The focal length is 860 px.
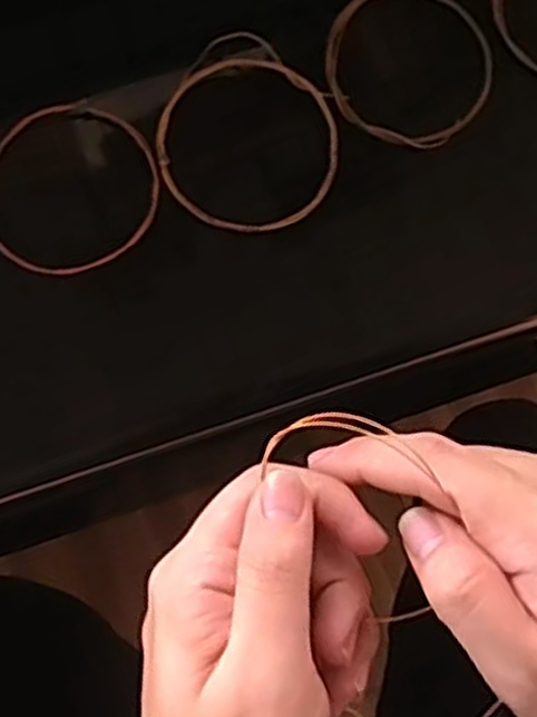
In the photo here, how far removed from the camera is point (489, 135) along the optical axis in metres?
0.548

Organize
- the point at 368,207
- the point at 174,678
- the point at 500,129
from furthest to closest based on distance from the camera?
1. the point at 368,207
2. the point at 500,129
3. the point at 174,678

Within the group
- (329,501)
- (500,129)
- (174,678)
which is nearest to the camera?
(174,678)

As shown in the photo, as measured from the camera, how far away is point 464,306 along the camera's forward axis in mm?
612

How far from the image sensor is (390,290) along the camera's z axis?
0.624 m

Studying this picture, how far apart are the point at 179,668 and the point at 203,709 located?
0.040ft

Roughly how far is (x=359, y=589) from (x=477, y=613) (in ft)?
0.136

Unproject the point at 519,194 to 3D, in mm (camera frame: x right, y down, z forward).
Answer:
(159, -104, 552)

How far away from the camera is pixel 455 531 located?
0.806ft

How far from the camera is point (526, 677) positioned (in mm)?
232

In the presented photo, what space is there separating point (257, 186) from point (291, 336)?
0.116 meters

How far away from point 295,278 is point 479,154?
0.505 feet

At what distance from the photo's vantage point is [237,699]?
0.737 feet

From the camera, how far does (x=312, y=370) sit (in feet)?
2.115

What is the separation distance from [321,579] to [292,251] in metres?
0.394

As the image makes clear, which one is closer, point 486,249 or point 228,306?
point 486,249

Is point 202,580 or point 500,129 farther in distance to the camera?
point 500,129

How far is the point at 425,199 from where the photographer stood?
0.588 meters

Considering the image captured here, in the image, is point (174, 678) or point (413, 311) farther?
point (413, 311)

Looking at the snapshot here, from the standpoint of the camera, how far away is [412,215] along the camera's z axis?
597 millimetres

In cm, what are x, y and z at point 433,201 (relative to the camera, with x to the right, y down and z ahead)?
(11.2, -10.7, 58.8)

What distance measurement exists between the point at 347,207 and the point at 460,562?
0.406 m

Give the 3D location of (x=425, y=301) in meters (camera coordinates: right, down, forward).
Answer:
(0.112, -0.041, 0.622)
